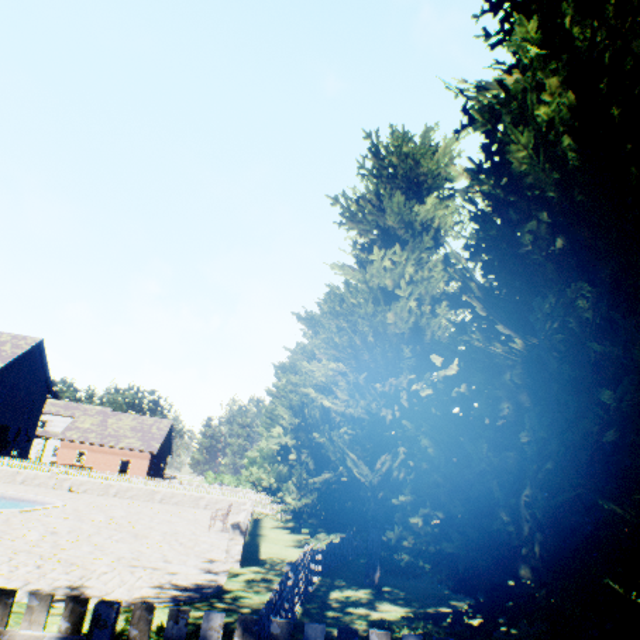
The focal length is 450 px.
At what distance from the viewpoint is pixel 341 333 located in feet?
40.6

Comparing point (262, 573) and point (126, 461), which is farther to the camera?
point (126, 461)

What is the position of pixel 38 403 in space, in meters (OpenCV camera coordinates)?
(-26.41, 8.02, 42.01)

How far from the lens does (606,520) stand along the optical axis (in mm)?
4152

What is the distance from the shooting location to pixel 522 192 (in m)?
5.59

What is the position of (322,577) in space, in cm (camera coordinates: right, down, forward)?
(6, 671, 1123)

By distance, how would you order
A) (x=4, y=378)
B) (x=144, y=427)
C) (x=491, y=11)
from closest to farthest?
(x=491, y=11), (x=4, y=378), (x=144, y=427)

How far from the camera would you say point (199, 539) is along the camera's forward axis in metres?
14.3

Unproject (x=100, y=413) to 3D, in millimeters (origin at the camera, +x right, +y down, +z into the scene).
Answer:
(-27944, 12145, 56926)

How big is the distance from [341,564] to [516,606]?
10.0 metres

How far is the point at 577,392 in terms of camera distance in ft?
16.6

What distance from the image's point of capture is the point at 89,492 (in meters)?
24.5

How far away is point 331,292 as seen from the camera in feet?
60.9

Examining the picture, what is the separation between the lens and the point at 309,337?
24512mm

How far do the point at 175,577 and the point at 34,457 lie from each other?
206ft

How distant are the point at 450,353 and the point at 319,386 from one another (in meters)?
13.2

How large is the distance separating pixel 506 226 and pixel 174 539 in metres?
12.9

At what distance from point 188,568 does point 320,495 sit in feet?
11.4

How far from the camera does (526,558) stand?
4.13 m

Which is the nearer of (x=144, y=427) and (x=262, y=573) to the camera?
(x=262, y=573)

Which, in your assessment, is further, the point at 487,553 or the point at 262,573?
the point at 262,573

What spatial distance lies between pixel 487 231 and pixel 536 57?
2.42 m

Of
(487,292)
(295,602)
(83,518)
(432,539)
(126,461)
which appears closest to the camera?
(432,539)
